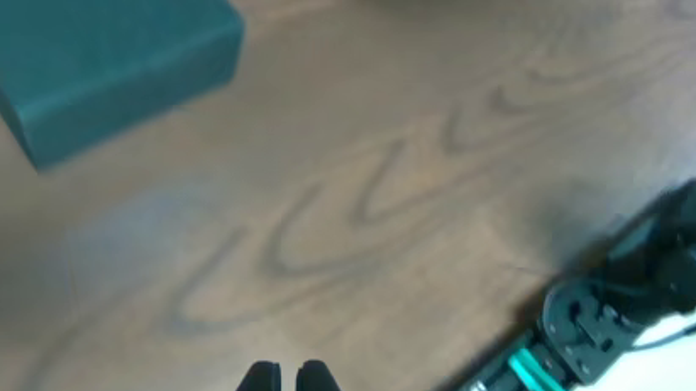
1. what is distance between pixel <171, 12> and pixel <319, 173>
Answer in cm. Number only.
19.3
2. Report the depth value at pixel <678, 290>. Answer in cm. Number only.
44.9
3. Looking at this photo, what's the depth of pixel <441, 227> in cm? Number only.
53.8
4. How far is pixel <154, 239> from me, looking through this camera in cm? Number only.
44.0
